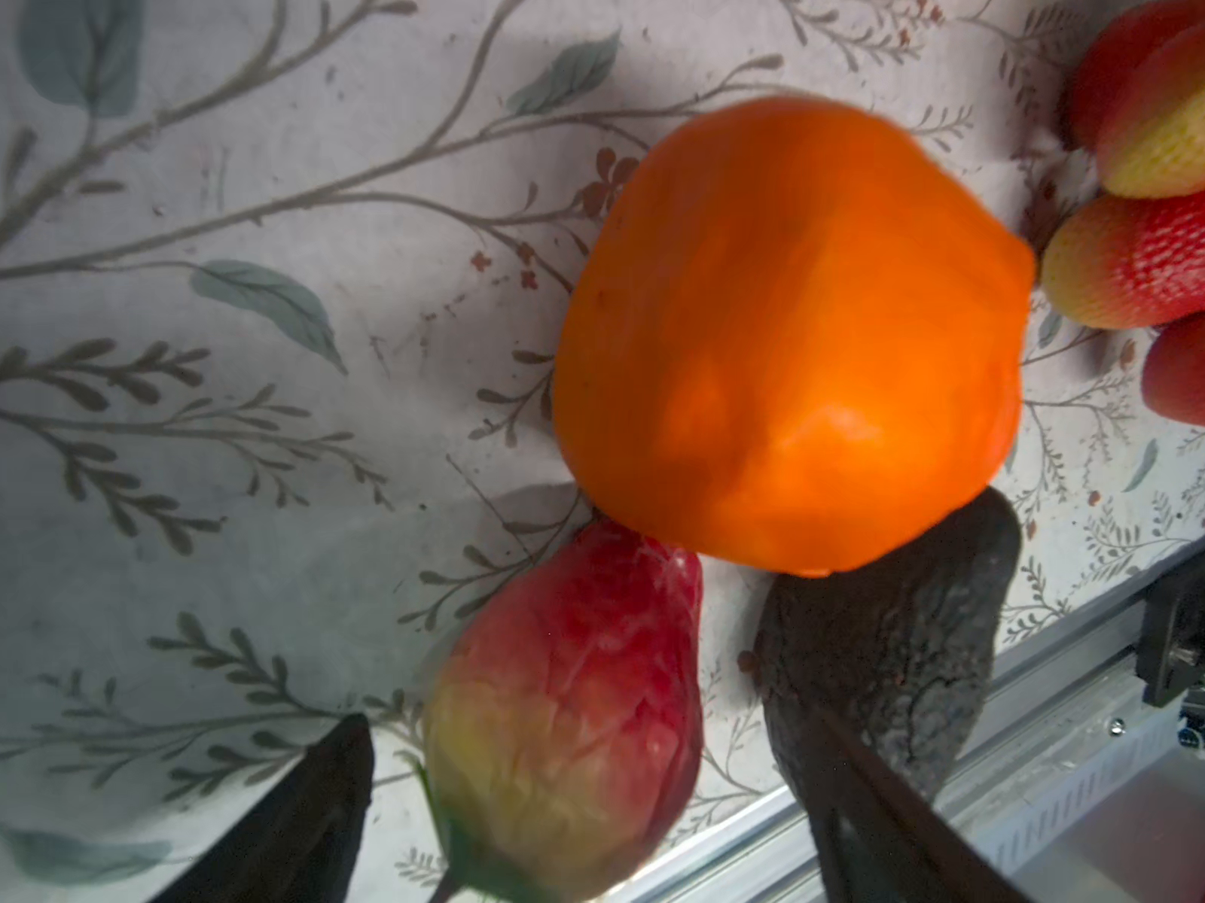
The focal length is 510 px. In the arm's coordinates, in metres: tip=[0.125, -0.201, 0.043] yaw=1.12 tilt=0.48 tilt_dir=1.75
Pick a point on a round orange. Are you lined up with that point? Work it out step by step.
Round orange: at (788, 387)
Going straight down, the gripper lands at: (582, 745)
Gap right in the image: about 0.012 m
Gap up in the image: about 0.064 m
Image right, in the arm's axes = (cos(yaw), sin(yaw)) = (cos(1.12), sin(1.12)) = (0.436, 0.900)
Image up, in the arm's axes = (-sin(yaw), cos(yaw)) = (-0.900, 0.436)
Move = gap right * image right + gap up * image up = 0.012 * (0.436, 0.900) + 0.064 * (-0.900, 0.436) = (-0.052, 0.039) m
New position = tip + move = (0.125, -0.201) + (-0.052, 0.039) = (0.073, -0.162) m
Length of the move = sqrt((-0.052)^2 + 0.039^2) = 0.065 m
Lined up (within 0.02 m)? 0.065 >= 0.02, so no
